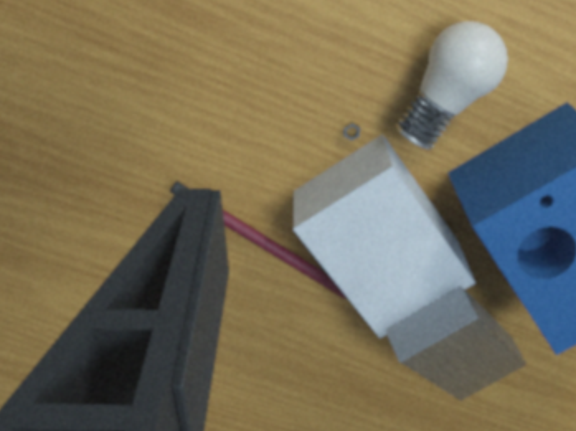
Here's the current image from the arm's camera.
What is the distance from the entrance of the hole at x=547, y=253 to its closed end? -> 33 mm.
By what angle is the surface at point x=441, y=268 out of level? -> 0 deg.
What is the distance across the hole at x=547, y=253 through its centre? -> 33 mm.
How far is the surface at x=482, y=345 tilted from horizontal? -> 31 deg.
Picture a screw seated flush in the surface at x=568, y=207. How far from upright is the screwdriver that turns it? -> 0 deg.
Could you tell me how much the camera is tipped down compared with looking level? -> 63 deg.
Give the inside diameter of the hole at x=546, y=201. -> 8 mm.
